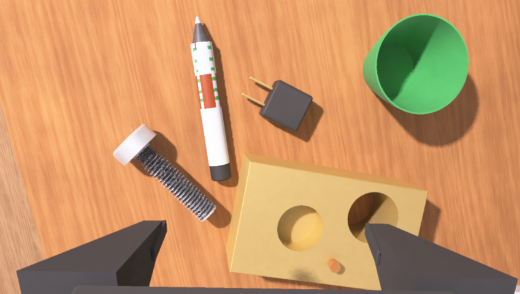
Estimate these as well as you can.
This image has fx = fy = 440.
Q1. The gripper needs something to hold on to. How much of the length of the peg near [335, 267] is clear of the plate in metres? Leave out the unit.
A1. 0.007

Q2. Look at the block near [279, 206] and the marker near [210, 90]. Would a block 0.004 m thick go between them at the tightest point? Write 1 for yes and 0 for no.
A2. 1

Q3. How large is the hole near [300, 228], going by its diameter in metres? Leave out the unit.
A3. 0.031

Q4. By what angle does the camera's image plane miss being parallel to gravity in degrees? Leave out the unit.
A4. 80

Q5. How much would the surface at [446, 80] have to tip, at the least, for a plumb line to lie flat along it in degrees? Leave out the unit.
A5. 12

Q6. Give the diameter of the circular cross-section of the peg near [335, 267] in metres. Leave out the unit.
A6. 0.007

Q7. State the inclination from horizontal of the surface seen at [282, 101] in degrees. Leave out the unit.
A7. 0

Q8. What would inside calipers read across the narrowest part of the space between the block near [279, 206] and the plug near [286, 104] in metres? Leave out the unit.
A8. 0.022

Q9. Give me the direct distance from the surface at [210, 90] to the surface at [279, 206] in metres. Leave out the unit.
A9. 0.092

